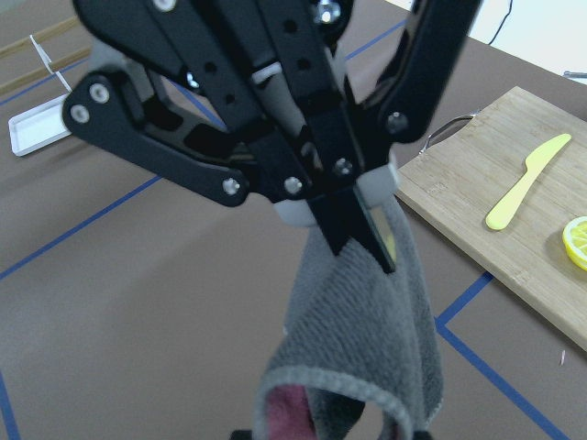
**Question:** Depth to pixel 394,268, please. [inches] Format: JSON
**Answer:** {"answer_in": 5.9}

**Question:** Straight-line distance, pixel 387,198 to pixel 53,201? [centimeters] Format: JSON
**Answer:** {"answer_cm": 60.9}

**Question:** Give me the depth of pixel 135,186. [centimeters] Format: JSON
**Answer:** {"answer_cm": 60.4}

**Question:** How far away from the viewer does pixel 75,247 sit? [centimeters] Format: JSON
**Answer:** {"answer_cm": 55.6}

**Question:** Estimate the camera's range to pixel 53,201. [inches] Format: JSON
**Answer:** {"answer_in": 24.2}

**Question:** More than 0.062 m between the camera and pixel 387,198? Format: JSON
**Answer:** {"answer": true}

